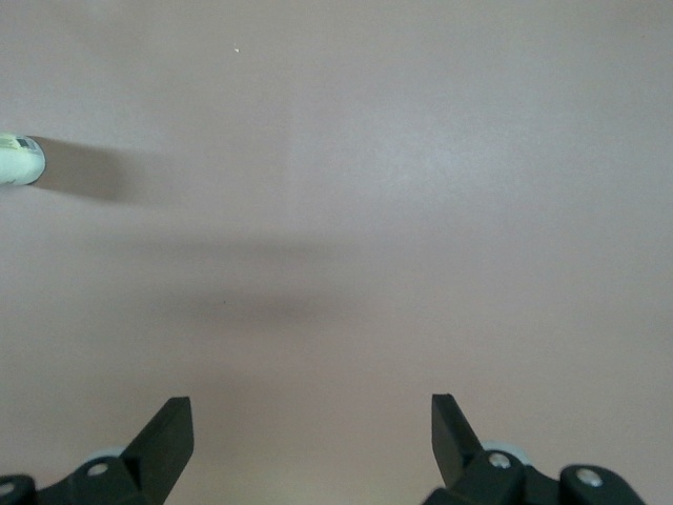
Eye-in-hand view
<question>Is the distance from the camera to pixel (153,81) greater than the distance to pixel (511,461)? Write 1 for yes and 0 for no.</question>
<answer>1</answer>
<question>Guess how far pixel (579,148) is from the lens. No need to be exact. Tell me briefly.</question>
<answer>Around 22 inches.</answer>
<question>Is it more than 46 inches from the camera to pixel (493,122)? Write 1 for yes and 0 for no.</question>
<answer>0</answer>
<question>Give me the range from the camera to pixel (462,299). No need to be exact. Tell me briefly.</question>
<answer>Around 24 inches.</answer>
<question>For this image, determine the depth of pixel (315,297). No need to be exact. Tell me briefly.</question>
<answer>Its depth is about 24 inches.</answer>
